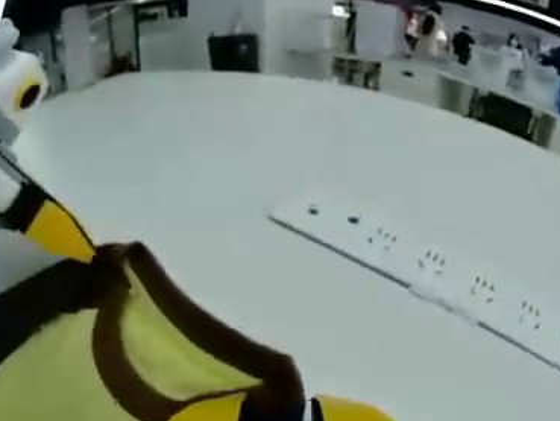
> For the white table near 255,149 and the long white socket strip near 440,269, how much farther from the camera is the first?
Options: 19.3 centimetres | 29.4 centimetres | 12.6 centimetres | 44.8 centimetres
19.3 centimetres
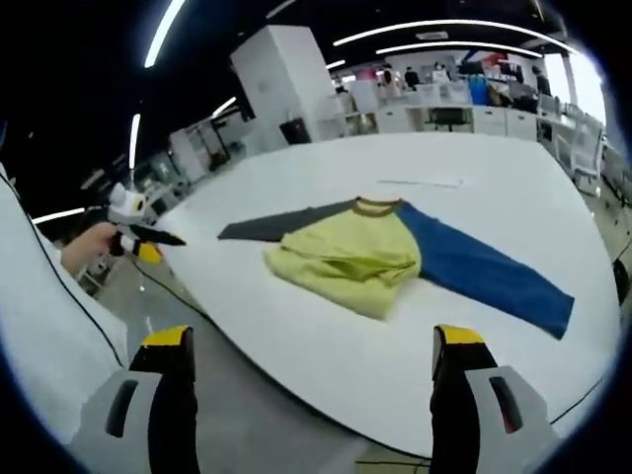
> For the point at 343,64 and the point at 436,209, how much farther from the camera is the first?
Options: 260.4 centimetres | 751.6 centimetres | 1277.0 centimetres | 442.4 centimetres
442.4 centimetres
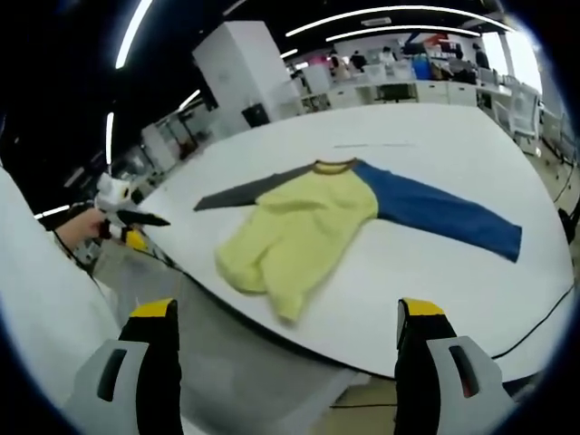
> For the grey sleeve near 249,192 and the blue sleeve near 444,213, how much farther from the camera is the first?
Options: 33.1 centimetres | 16.2 centimetres | 67.5 centimetres
33.1 centimetres
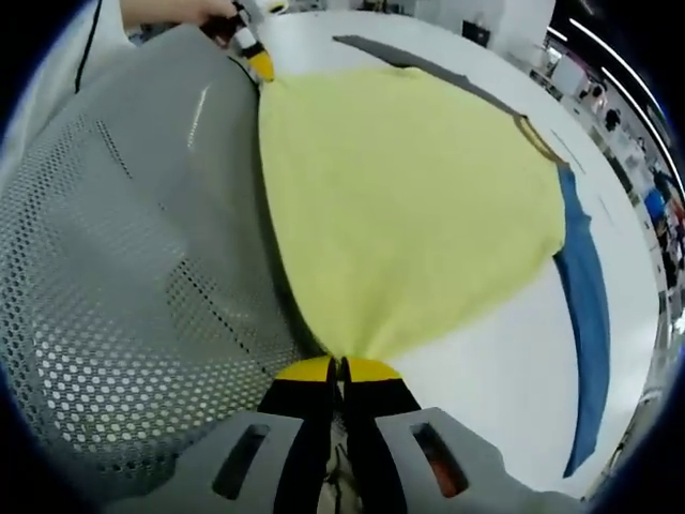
> For the soft yellow cotton garment near 407,202 and the point at 383,290, how much farther from the camera is the first?
Options: 2.6 centimetres | 16.5 centimetres | 4.8 centimetres | 8.9 centimetres
2.6 centimetres
